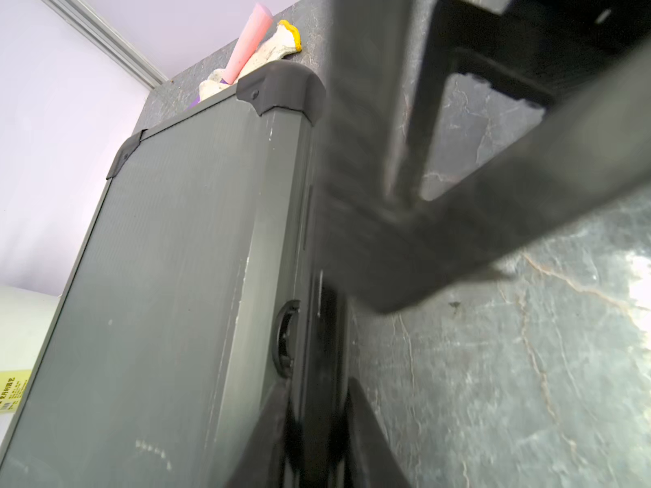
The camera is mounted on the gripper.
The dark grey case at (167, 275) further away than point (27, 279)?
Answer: no
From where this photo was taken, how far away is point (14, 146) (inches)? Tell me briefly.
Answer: Point (14, 146) is at a depth of 16.7 in.
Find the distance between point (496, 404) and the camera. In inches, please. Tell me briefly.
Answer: The distance from the camera to point (496, 404) is 5.8 in.
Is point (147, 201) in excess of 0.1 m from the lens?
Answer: yes
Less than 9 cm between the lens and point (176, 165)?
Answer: no
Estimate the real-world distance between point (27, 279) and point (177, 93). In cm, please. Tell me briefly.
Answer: The real-world distance between point (27, 279) and point (177, 93) is approximately 40.1 cm.
